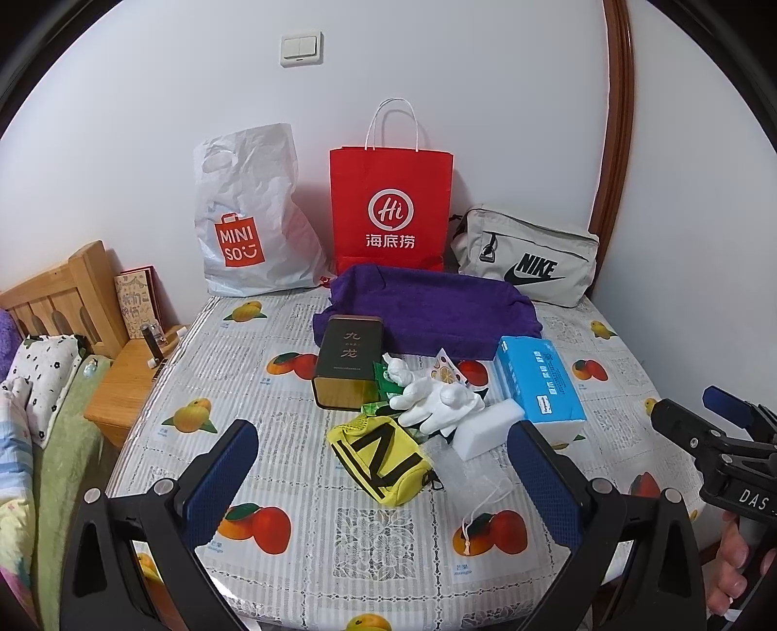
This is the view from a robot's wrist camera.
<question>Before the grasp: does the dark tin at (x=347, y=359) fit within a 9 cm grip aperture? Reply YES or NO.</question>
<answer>YES</answer>
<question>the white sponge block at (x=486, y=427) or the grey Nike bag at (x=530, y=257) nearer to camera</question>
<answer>It looks like the white sponge block is nearer.</answer>
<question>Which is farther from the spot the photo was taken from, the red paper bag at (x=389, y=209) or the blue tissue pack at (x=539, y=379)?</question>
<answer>The red paper bag is the more distant one.</answer>
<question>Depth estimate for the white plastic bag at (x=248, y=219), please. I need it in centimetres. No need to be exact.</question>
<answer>It's about 43 cm away.</answer>
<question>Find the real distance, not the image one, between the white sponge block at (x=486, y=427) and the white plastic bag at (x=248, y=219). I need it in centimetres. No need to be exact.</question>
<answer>Somewhere around 47 cm.</answer>
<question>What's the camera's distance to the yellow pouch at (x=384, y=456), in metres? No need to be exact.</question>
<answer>The camera is 0.29 m from the yellow pouch at (x=384, y=456).</answer>
